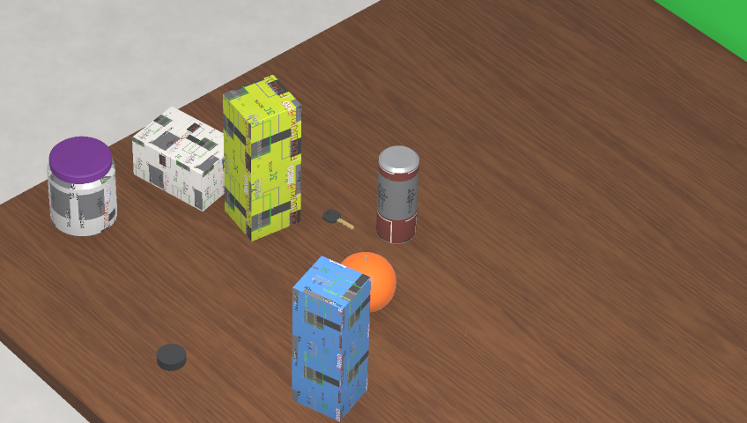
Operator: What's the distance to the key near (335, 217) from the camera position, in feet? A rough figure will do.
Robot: 12 ft.
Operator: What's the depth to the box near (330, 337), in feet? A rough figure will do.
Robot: 11 ft.
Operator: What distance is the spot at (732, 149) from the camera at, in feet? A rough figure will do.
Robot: 13 ft.
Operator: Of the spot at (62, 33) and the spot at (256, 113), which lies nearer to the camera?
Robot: The spot at (256, 113).
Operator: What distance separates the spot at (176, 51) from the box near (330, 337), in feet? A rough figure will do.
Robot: 7 ft.
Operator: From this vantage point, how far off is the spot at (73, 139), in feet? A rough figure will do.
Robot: 12 ft.
